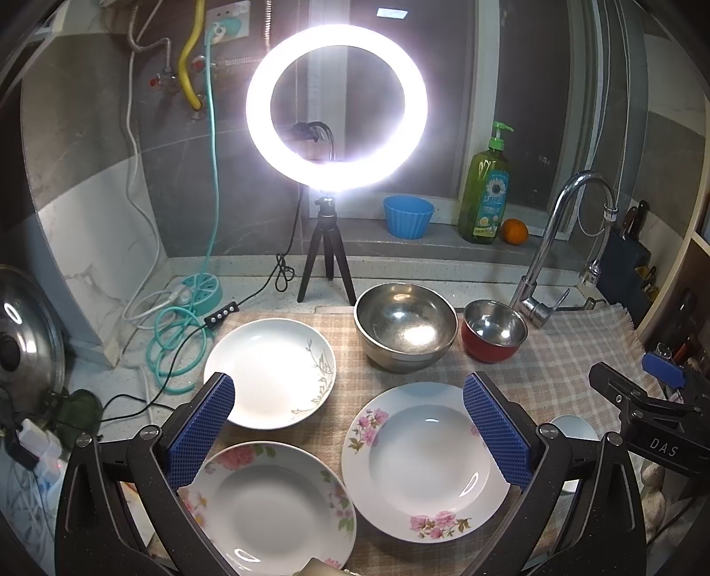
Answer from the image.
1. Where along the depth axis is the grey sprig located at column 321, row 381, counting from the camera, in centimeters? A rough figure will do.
roughly 35 cm
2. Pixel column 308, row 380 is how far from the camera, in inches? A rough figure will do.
roughly 14 in
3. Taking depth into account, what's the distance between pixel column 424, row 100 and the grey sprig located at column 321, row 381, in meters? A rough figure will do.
roughly 0.43 m
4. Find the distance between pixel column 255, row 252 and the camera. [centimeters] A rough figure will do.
roughly 57 cm
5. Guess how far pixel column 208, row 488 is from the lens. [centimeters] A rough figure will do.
roughly 21 cm
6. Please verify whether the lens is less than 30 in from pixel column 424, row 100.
yes
